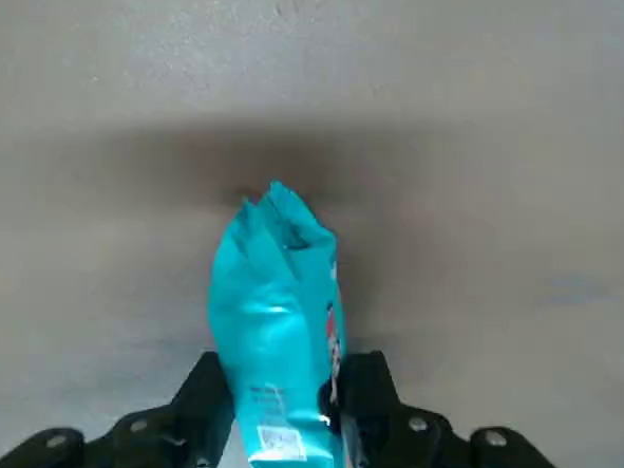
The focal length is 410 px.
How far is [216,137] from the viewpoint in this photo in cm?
14.4

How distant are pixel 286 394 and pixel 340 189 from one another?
0.246 ft

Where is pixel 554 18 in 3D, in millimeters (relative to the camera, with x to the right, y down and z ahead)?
(87, -77, 144)

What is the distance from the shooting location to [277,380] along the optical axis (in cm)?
12.3

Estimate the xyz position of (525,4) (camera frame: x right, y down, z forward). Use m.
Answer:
(0.075, -0.080, 0.141)

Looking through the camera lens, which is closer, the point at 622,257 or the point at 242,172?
the point at 242,172

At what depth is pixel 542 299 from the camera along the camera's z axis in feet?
0.59

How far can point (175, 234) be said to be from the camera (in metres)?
0.15

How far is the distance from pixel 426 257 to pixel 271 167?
2.86 inches

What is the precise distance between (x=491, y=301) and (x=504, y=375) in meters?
0.04

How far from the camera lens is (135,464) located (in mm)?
87

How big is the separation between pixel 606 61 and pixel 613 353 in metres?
0.14

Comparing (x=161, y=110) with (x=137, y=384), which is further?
(x=137, y=384)

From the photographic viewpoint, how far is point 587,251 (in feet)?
0.58

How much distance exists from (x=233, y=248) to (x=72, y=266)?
74mm

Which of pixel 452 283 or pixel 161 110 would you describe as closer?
pixel 161 110

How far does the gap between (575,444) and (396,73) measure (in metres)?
0.21

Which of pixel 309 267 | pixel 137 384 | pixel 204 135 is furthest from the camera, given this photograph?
pixel 137 384

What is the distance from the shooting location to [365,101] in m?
0.15

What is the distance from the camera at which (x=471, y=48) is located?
14.4 cm

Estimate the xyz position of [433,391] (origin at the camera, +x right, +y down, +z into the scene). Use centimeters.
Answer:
(5.7, 7.4, 19.0)

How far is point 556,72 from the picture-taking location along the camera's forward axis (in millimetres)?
150

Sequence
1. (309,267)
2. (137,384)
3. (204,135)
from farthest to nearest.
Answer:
1. (137,384)
2. (204,135)
3. (309,267)
